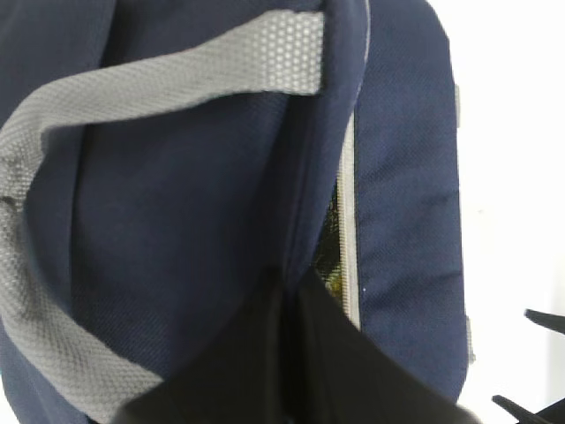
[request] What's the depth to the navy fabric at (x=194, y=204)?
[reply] 14.3 cm
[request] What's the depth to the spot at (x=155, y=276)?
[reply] 14.9 cm
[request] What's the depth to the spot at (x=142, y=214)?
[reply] 14.8 cm
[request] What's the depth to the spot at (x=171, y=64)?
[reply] 13.1 cm
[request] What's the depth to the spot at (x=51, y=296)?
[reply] 16.6 cm
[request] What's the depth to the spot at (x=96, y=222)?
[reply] 15.5 cm
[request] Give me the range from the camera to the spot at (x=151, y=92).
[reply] 13.7 cm
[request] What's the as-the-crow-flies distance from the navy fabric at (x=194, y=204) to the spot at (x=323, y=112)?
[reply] 5.3 cm
